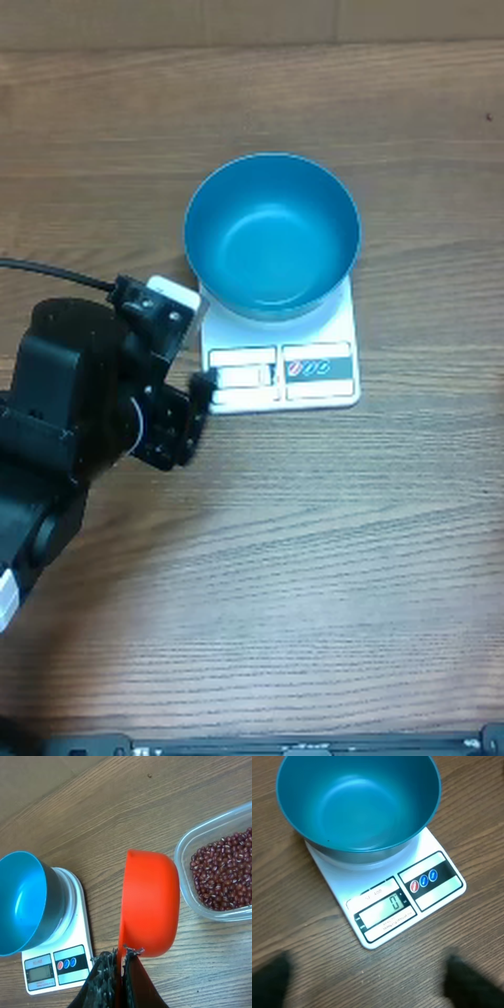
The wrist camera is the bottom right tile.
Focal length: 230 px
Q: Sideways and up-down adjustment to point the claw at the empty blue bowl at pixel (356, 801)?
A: 2.0cm left; 3.7cm up.
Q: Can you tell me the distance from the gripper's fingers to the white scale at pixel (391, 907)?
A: 17.6cm.
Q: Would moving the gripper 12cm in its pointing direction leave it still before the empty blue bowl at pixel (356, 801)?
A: Yes.
